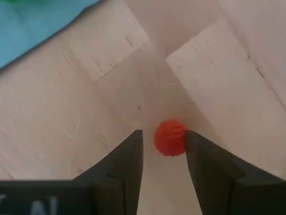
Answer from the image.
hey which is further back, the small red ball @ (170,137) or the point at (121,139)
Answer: The point at (121,139)
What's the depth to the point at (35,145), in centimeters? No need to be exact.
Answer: 14 cm
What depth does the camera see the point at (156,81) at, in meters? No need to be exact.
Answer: 0.13 m
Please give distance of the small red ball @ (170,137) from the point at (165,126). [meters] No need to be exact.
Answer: 0.01 m
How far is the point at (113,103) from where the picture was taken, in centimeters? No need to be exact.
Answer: 13 cm
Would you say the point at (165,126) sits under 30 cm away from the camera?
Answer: Yes
